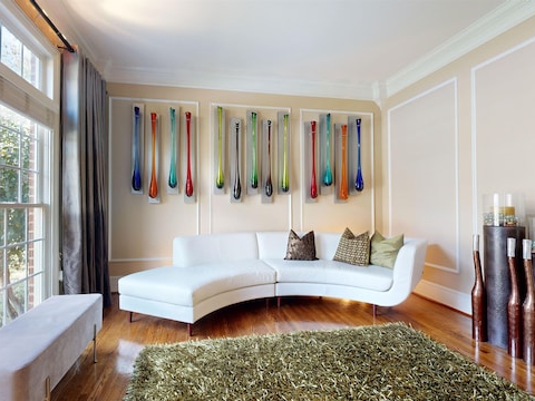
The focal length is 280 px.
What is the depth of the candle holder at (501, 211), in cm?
224.2
